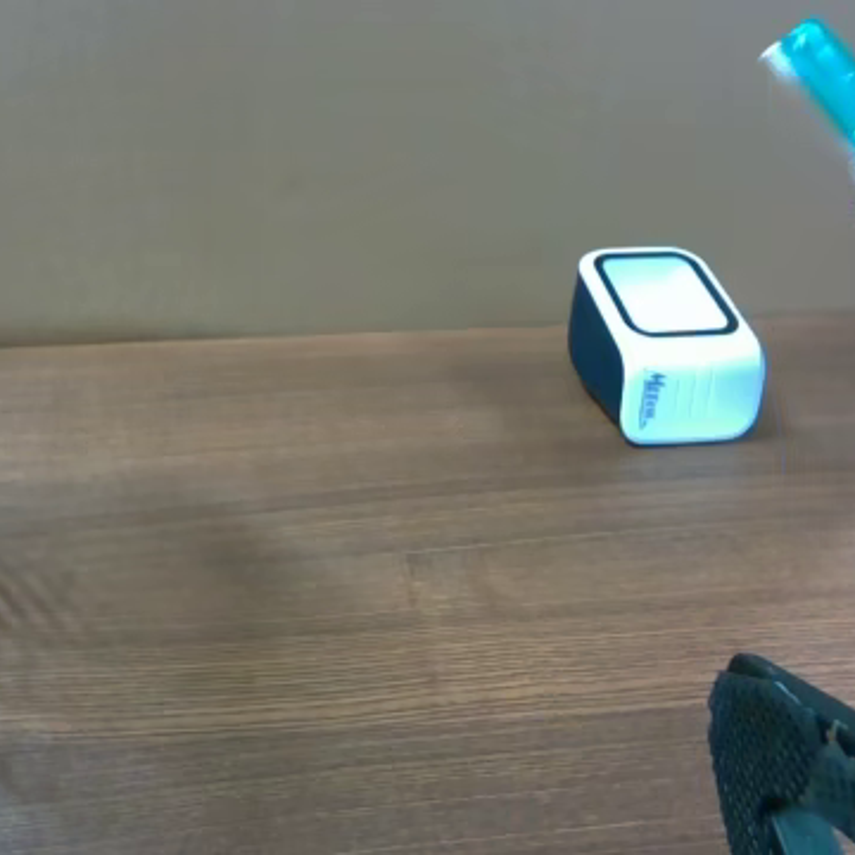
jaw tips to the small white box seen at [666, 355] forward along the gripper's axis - 14 inches
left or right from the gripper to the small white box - right
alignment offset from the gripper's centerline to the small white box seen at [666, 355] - right: 8 inches; down: 3 inches
